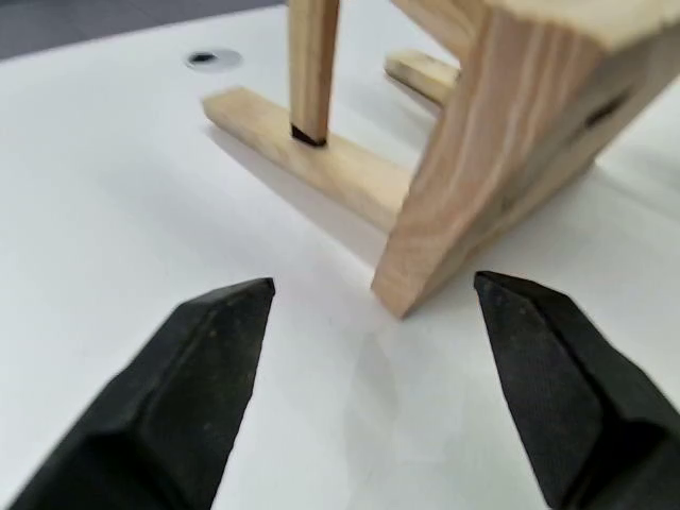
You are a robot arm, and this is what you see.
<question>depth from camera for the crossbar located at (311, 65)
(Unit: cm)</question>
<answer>approximately 18.5 cm</answer>
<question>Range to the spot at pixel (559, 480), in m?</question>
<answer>approximately 0.061 m</answer>
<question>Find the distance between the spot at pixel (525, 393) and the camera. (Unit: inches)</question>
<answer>approximately 2.8 in</answer>
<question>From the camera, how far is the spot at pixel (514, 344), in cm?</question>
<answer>approximately 7.7 cm</answer>
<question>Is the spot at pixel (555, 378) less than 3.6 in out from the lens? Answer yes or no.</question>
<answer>yes</answer>
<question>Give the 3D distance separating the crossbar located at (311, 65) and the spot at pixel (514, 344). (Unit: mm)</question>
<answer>approximately 185 mm</answer>
